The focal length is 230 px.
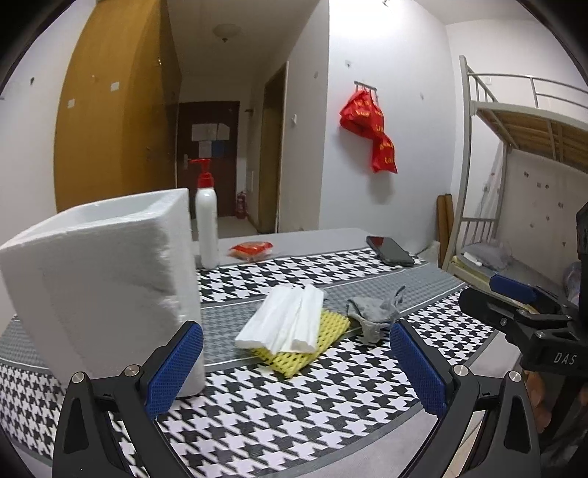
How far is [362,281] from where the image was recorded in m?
0.387

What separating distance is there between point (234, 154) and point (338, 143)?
269.1 centimetres

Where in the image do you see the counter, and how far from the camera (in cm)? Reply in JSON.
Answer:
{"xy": [279, 415], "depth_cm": 15.8}

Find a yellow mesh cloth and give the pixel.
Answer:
[331, 328]

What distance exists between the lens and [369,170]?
4.887ft

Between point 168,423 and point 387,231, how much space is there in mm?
1893

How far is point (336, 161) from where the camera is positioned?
1374 mm

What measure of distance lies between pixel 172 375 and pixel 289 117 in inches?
83.07

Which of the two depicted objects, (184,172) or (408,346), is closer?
(408,346)

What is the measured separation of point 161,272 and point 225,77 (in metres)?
4.206

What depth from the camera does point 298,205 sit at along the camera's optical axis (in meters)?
1.773

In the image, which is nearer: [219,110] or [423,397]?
[423,397]

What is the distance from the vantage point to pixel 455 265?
1.189 m

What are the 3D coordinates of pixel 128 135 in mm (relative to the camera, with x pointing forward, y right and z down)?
(1004, -1080, -778)

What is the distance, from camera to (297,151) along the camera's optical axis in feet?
5.498

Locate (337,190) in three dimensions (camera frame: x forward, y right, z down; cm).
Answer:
(146.0, 28.3, -43.8)

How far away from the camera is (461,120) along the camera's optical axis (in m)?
1.592

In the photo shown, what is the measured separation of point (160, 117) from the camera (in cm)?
175.5
